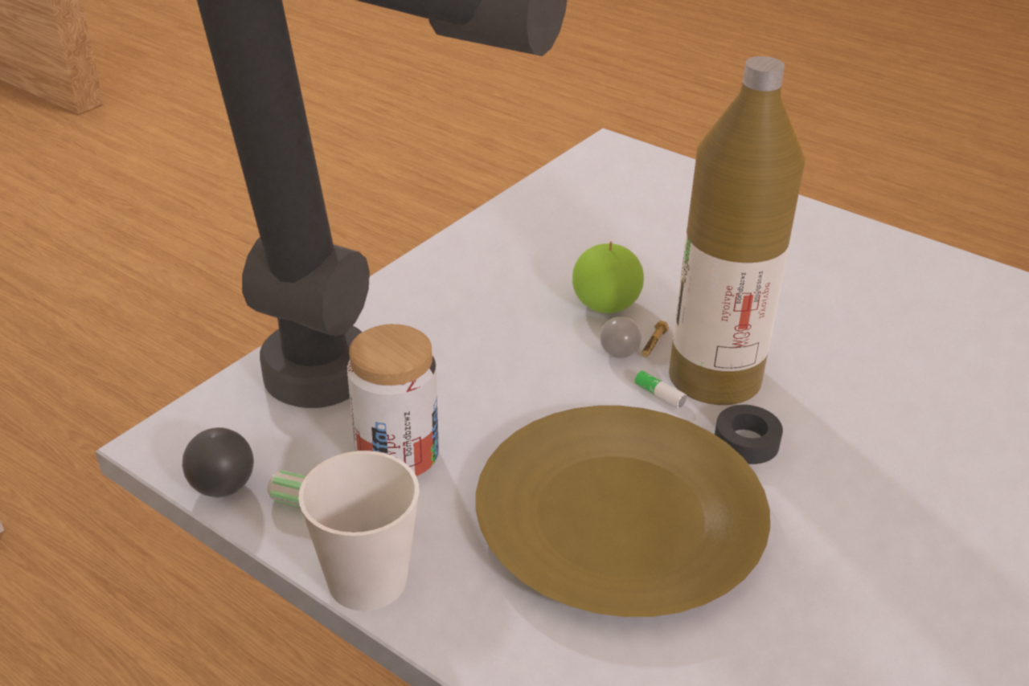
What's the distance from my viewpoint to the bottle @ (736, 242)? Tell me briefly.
92.0cm from the camera.
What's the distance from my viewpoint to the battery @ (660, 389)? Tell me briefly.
102.2cm from the camera.
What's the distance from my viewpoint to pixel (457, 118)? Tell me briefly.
302.4cm from the camera.
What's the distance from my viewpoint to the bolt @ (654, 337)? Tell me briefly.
108.8cm from the camera.
